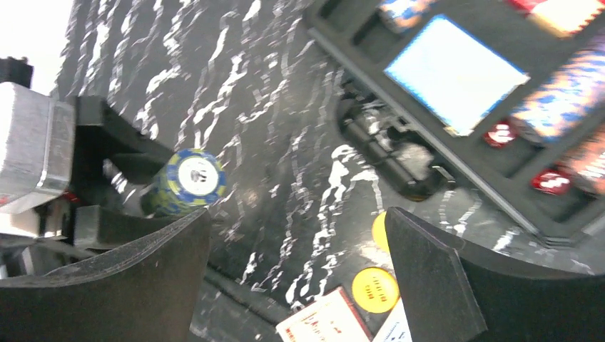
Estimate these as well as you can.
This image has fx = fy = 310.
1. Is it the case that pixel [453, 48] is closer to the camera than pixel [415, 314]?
Nope.
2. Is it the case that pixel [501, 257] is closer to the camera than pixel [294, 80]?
Yep.
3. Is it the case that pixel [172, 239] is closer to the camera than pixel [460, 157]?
Yep.
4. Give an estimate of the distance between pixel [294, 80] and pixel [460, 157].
Looks like 21.8 centimeters.
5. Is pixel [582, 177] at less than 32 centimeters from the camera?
Yep.
